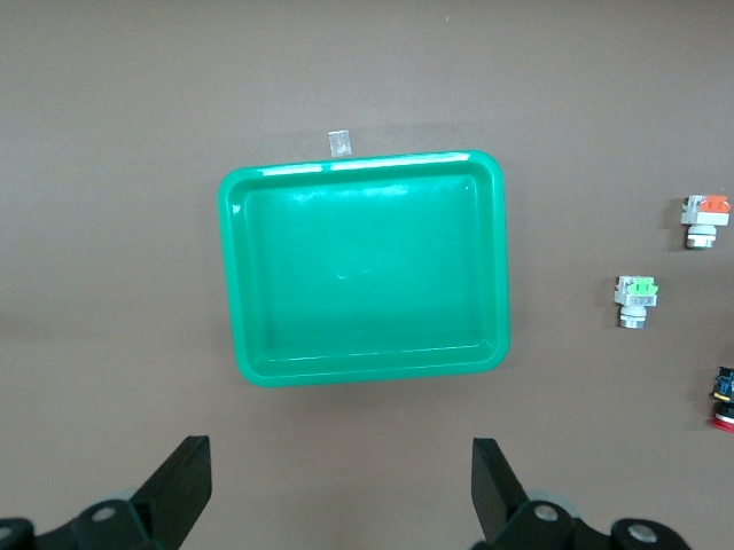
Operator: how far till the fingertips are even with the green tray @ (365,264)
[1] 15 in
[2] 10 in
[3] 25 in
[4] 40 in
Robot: 1
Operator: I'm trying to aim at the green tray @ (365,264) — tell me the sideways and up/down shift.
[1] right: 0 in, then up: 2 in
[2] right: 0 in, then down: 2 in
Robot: 1
